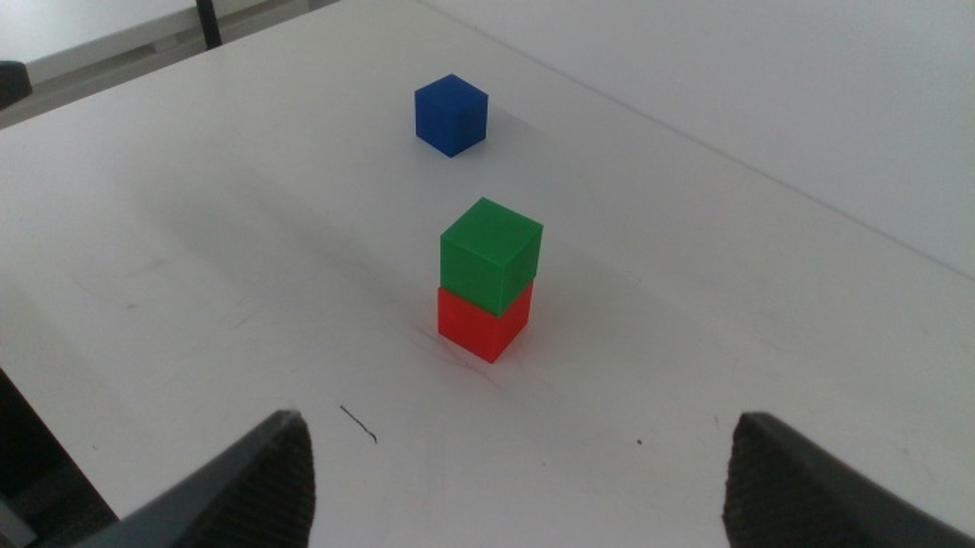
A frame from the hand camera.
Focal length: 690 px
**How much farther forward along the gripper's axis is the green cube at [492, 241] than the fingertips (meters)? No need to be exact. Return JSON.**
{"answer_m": 0.33}

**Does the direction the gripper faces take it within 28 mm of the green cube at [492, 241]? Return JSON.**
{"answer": false}

